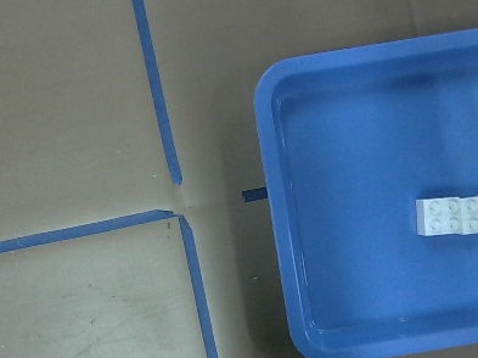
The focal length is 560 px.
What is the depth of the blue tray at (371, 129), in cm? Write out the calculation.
Real span ≈ 26.4 cm
Edge pixels: (423, 38), (470, 343)
Apparent span = √((470 - 423)² + (343 - 38)²) = 309 px
Distance = focal length · real span / apparent span = 560 · 26.4 / 309 = 47.8 cm
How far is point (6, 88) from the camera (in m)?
0.499
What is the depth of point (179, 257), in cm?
51.2
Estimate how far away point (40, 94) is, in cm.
50.0
